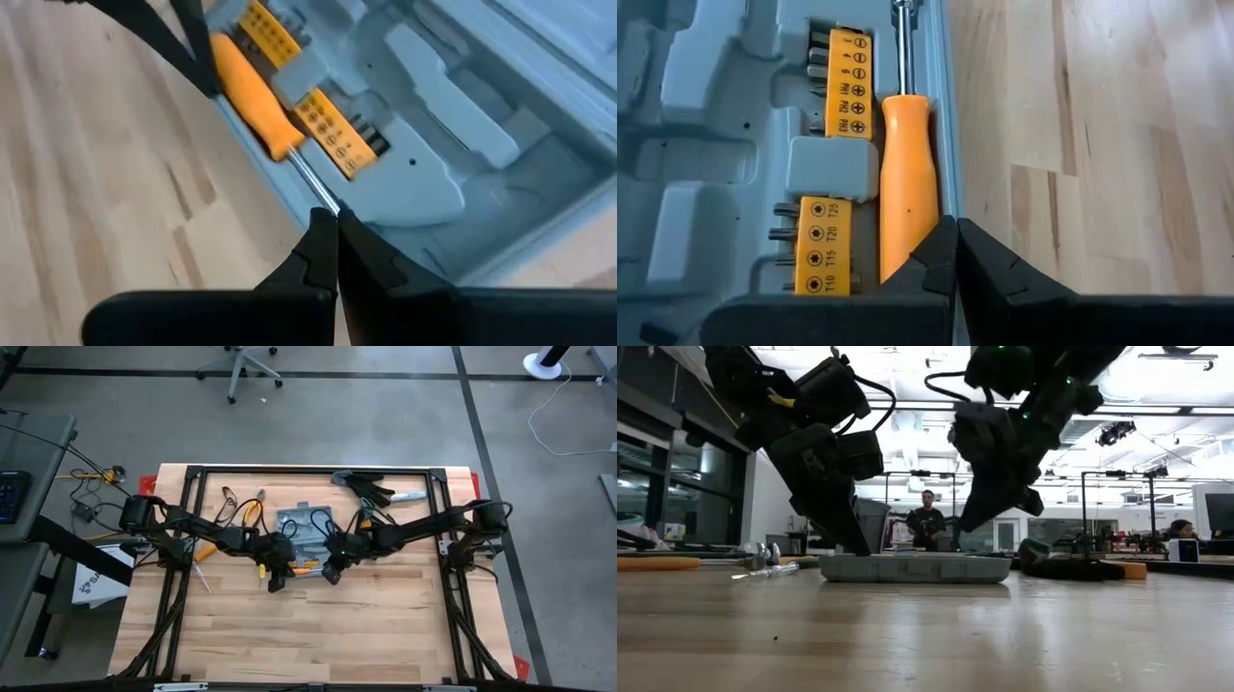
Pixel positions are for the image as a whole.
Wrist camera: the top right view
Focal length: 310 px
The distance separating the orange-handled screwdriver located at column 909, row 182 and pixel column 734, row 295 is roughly 6.7 cm.
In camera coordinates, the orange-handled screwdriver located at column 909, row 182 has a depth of 10.7 cm.
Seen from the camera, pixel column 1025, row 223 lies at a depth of 15.0 cm.
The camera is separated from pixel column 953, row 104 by 12.6 cm.
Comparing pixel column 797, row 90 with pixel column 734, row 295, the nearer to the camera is pixel column 734, row 295.
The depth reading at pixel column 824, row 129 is 11.6 cm.
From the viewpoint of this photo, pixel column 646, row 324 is 9.1 cm away.
